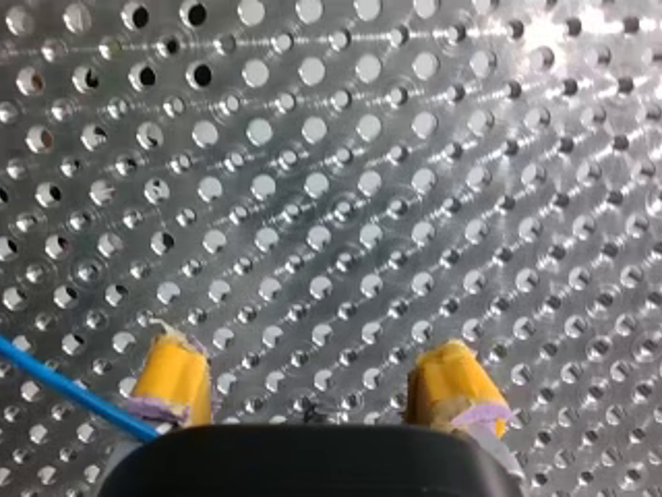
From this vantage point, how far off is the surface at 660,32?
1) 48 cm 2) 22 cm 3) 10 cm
2)
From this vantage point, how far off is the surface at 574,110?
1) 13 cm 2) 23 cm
2)
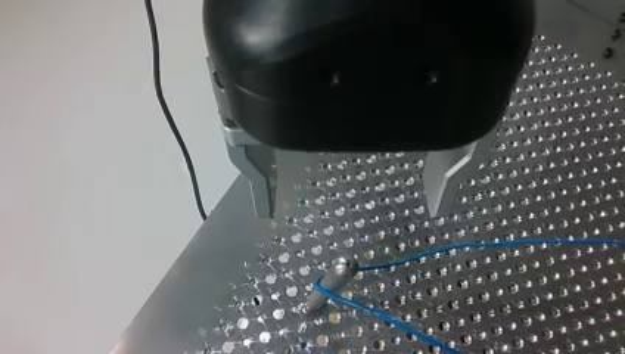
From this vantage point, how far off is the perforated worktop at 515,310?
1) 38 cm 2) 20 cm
1)
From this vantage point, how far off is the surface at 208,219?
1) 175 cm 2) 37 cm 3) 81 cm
2)
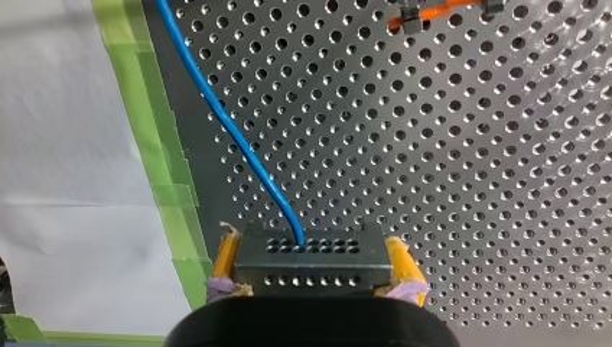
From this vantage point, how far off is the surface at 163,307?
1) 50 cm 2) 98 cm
1)
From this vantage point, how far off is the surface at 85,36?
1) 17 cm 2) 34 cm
2)
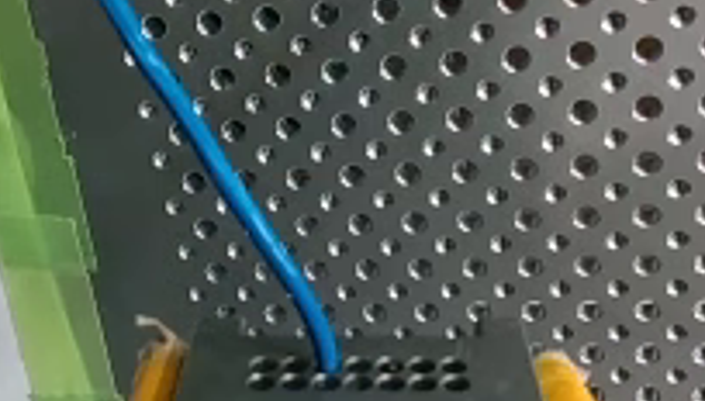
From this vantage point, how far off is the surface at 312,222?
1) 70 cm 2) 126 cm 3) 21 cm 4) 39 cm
4)
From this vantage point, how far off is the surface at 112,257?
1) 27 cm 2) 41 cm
2)
